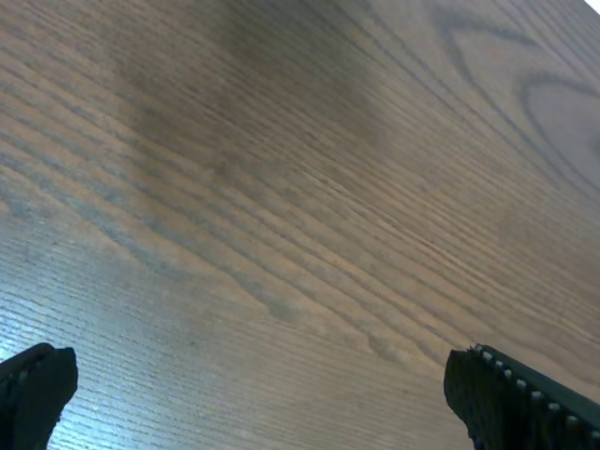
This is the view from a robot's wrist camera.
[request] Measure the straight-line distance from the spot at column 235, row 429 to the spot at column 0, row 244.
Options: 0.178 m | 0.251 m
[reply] 0.178 m
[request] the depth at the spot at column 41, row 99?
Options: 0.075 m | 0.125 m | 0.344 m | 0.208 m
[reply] 0.208 m
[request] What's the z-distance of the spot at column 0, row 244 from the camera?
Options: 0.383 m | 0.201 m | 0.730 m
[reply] 0.201 m
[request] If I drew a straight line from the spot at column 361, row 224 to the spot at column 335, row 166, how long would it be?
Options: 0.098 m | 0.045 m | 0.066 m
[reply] 0.045 m
